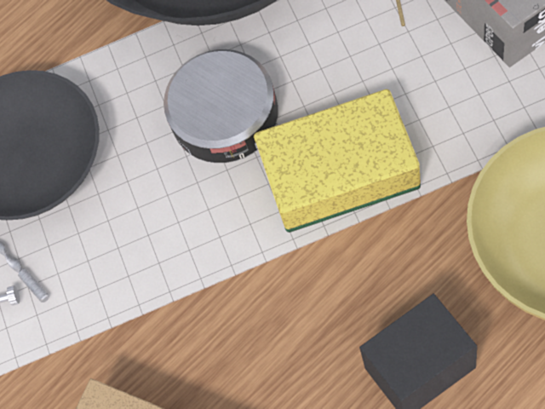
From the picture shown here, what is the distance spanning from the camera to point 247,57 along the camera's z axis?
0.903 m

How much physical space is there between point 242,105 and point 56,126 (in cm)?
15.9

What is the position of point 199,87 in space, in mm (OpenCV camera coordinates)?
(-55, -89, 899)

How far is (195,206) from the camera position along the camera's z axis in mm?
898

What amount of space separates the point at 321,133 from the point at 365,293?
4.75 inches

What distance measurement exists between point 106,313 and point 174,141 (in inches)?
5.76

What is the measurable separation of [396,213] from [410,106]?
0.289 feet

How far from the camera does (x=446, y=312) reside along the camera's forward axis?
2.567ft

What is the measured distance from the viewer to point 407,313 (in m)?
0.786

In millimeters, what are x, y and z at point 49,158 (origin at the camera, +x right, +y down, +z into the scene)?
(-176, -37, 929)

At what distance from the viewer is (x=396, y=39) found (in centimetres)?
93.1

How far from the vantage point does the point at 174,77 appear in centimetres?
90.5

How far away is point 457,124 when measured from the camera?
894 mm

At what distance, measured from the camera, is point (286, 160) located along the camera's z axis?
0.858m

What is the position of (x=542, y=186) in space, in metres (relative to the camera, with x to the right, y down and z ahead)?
(0.195, -0.013, 0.860)

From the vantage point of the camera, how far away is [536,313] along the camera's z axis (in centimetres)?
78.8

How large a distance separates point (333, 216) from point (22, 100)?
272 mm
